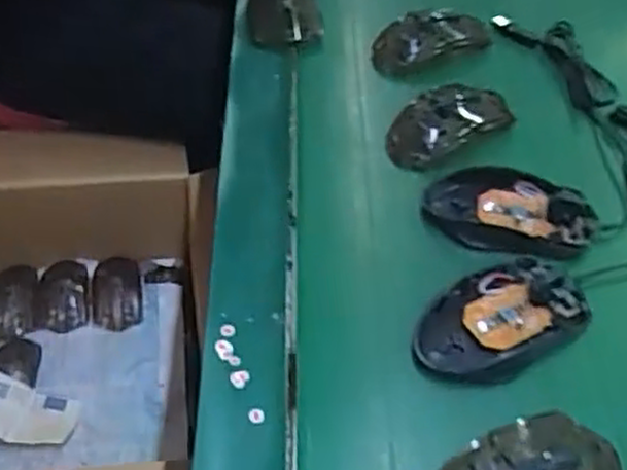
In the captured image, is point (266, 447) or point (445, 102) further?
point (445, 102)

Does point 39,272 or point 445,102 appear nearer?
point 445,102

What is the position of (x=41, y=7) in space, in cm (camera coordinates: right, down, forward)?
(-40.2, -33.6, 115.4)

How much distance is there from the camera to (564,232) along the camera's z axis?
1.757 ft

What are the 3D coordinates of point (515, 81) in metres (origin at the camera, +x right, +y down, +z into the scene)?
(0.168, -0.128, 0.662)

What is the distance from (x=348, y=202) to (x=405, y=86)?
0.425ft

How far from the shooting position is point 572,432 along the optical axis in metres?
0.43

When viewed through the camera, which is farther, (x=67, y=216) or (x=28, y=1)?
(x=28, y=1)

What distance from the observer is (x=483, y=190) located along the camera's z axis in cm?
55.9

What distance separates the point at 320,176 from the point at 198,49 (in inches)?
22.89

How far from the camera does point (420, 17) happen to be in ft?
2.19

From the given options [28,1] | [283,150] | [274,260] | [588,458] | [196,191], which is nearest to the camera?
[588,458]

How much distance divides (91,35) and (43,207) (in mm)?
326

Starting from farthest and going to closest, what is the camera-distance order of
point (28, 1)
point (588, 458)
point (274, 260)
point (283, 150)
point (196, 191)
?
point (28, 1) > point (196, 191) > point (283, 150) > point (274, 260) > point (588, 458)

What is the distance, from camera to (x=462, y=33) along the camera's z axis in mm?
686

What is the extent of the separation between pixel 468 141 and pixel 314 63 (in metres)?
0.16

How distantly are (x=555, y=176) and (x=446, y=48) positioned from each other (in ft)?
0.53

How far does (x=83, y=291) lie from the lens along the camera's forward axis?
961mm

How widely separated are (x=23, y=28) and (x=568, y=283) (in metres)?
1.01

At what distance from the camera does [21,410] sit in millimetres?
854

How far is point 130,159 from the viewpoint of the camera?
3.119 ft

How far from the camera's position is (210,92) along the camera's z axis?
1.18 m

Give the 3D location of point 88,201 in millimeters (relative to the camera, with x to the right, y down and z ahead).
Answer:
(-271, -41, 943)
